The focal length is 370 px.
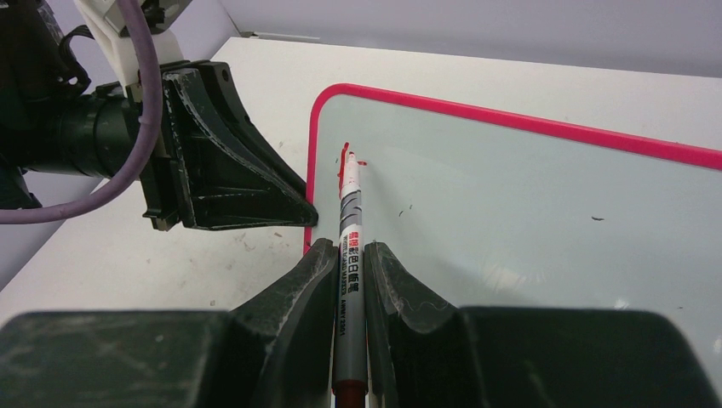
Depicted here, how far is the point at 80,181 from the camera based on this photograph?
0.61 metres

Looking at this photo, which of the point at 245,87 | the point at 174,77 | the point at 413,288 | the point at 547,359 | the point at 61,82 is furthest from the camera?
the point at 245,87

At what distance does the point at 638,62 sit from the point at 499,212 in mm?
434

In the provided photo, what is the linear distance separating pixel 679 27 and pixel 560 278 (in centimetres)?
41.8

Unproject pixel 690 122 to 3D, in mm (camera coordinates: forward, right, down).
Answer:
(384, 349, -85)

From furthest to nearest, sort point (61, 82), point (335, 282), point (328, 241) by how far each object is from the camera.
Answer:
point (61, 82) > point (328, 241) > point (335, 282)

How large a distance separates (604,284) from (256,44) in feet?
2.41

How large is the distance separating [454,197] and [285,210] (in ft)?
0.37

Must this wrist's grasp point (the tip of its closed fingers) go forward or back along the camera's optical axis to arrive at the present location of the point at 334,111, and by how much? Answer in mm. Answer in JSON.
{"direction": "forward", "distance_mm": 60}

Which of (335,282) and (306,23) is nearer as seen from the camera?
(335,282)

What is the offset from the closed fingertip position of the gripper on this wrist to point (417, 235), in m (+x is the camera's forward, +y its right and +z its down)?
(0.047, 0.034, -0.002)

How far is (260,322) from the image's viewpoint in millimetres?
67

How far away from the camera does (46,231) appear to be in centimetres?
59.1

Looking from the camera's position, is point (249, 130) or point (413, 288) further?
point (249, 130)

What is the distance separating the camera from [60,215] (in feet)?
0.54

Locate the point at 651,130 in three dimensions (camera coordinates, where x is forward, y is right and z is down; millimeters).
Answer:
(391, 315, -79)

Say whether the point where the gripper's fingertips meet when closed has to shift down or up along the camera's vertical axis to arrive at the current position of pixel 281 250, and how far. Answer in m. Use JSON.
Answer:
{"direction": "down", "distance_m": 0.038}

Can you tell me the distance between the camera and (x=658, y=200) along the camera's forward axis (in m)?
0.14

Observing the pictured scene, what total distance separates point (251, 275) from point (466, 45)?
17.66 inches

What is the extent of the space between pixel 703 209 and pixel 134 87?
0.26 m

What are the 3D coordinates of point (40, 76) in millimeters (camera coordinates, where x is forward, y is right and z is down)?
(213, -185, -74)

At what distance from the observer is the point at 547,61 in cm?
50.5

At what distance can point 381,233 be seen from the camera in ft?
0.69

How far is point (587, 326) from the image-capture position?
32 mm

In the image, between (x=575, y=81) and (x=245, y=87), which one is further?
(x=245, y=87)

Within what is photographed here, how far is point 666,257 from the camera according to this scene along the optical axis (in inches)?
5.44

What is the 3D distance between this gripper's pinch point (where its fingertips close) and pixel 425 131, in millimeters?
71
